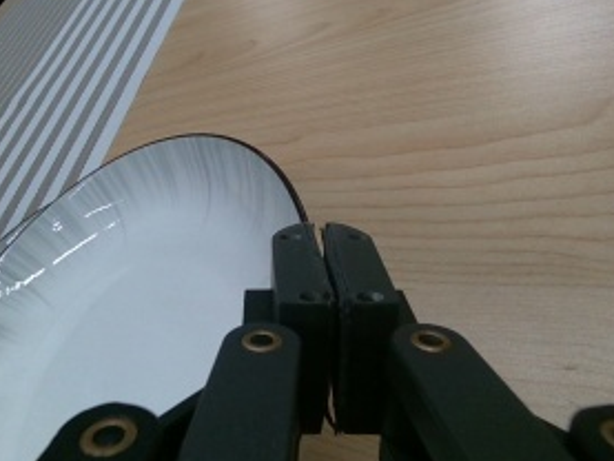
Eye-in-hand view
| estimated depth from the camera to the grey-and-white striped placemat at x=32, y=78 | 41 centimetres |
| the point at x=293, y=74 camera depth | 28 centimetres |
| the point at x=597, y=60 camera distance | 21 centimetres |
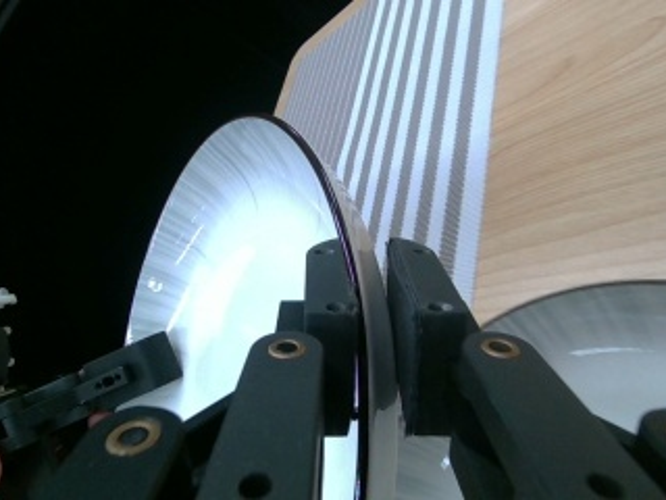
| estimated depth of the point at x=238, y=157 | 18 centimetres |
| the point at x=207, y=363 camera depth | 20 centimetres |
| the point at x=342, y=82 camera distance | 45 centimetres |
